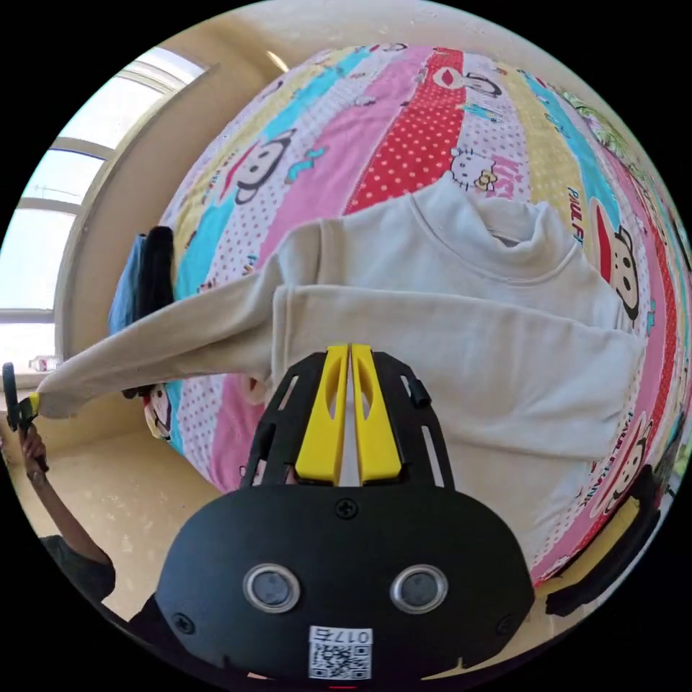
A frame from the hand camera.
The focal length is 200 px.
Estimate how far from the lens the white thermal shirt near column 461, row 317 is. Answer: About 4.9 inches
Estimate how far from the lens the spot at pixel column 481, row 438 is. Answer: About 4.8 inches
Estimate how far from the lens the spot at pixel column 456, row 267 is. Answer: About 5.0 inches
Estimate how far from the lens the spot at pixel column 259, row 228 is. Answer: About 8.1 inches
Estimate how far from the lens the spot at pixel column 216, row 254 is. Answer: About 8.9 inches
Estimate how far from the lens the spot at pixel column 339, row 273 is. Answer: About 6.3 inches
